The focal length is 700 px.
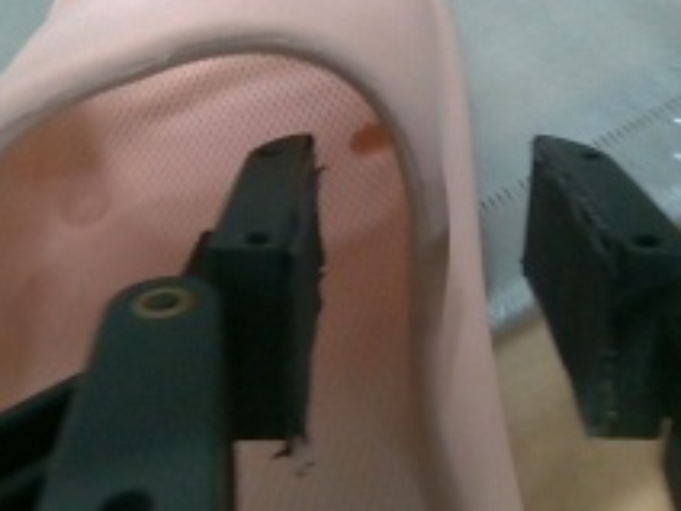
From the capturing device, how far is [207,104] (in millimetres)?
169

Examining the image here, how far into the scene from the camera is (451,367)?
0.110 metres

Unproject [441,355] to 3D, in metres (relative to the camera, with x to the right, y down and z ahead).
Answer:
(0.016, 0.015, 0.109)

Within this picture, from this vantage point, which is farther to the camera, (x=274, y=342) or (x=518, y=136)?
(x=518, y=136)

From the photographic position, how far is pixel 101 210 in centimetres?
16.2

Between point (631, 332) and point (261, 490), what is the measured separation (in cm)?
8.4

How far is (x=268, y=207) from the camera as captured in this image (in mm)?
89

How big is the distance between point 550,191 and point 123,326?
60 mm

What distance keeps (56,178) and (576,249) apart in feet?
0.371

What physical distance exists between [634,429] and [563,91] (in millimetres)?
115

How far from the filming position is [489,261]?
16.0cm

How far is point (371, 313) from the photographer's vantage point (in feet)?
0.501

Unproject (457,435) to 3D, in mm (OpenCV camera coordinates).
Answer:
(19, 28, 112)

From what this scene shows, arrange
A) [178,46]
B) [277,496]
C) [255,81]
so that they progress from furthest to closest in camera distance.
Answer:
1. [255,81]
2. [277,496]
3. [178,46]

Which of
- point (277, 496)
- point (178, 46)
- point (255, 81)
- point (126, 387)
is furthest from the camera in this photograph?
point (255, 81)

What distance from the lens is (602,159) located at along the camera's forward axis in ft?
0.324

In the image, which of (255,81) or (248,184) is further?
(255,81)

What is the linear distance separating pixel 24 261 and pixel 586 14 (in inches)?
6.07

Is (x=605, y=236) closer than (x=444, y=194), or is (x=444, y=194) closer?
(x=605, y=236)

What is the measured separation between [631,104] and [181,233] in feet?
0.383

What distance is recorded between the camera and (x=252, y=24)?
0.092m

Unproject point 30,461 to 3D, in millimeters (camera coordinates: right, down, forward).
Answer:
(-30, 20, 71)

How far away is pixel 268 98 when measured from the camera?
16.9 cm
